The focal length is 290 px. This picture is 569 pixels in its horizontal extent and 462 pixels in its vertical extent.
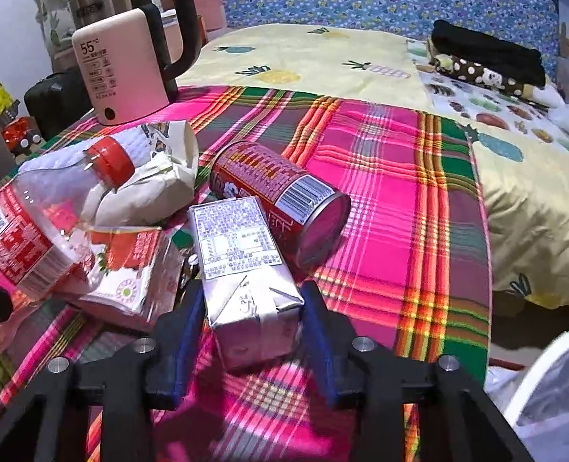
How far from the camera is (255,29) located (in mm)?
1075

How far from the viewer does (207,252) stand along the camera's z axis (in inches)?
4.82

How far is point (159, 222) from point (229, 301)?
0.14 meters

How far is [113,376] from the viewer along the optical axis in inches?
2.36

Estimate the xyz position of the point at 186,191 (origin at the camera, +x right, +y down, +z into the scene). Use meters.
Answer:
(-0.070, -0.028, 0.201)

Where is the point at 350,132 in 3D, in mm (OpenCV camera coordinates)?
(72, -103, 295)

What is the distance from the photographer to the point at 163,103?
37.5 cm

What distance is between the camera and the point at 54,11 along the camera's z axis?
1.927 ft

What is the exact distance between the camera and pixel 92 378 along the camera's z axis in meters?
0.06

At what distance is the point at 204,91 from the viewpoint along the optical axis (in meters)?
0.40

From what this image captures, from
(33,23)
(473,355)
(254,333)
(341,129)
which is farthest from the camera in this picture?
(33,23)

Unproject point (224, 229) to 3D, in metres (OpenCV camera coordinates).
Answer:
(-0.027, -0.001, 0.132)

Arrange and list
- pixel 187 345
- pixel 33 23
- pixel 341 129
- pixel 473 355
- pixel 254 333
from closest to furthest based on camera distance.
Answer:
pixel 187 345 → pixel 254 333 → pixel 473 355 → pixel 341 129 → pixel 33 23

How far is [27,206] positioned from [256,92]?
13.60 inches

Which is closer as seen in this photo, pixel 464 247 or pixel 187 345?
pixel 187 345

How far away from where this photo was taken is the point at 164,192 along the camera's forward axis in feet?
0.62

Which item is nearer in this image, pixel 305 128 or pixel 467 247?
pixel 467 247

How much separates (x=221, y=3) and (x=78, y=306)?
60.00 inches

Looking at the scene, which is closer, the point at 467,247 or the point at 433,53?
the point at 467,247

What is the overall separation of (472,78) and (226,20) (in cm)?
115.6

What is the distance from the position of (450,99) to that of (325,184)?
2.069 ft

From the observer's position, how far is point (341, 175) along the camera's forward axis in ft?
0.81

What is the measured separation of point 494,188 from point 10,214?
0.53m
